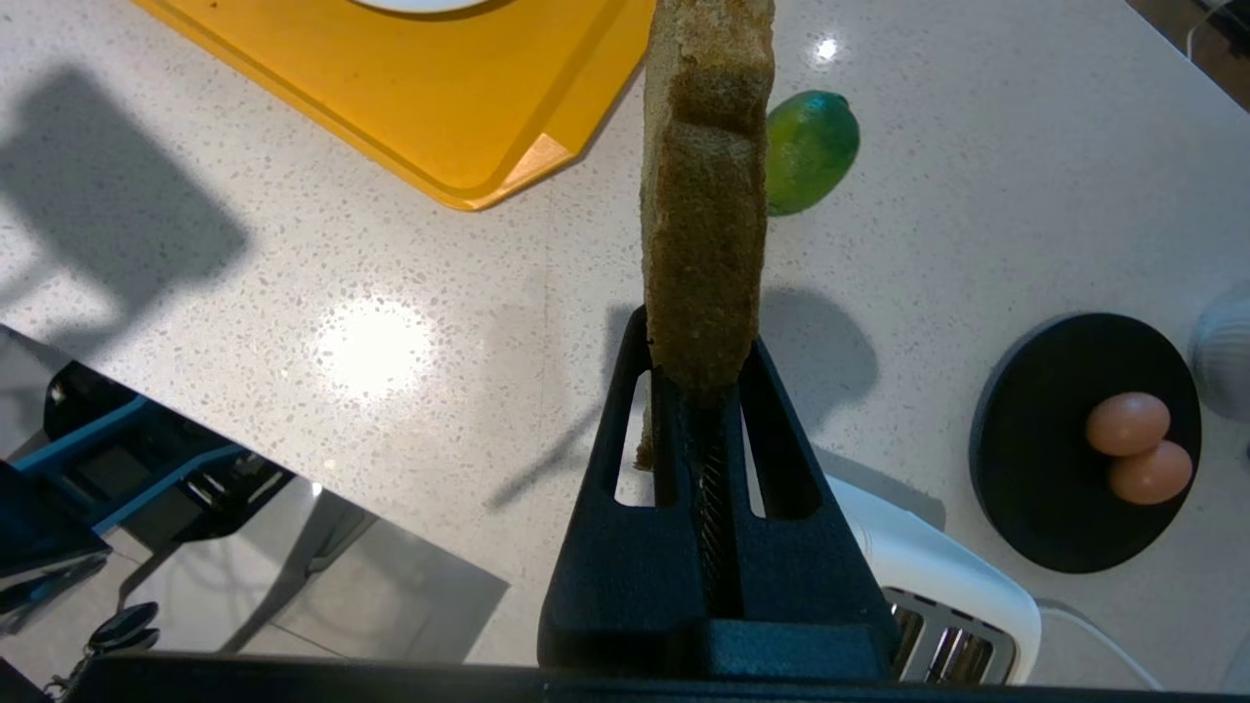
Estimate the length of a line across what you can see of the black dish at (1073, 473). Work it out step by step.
Actual size ≈ 20.3 cm
Opposite edges: (1038, 564), (1134, 319)
Apparent size = √((1134 - 1038)² + (564 - 319)²) = 263 px
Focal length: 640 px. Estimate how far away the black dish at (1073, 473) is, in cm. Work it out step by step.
Depth = focal length × actual size / apparent size = 640 × 20.3 / 263 = 49.4 cm
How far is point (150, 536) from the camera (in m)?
0.94
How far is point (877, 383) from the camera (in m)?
0.46
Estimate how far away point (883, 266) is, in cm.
45.7
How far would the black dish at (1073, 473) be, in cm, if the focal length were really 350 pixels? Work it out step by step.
Depth = focal length × actual size / apparent size = 350 × 20.3 / 263 = 27.0 cm
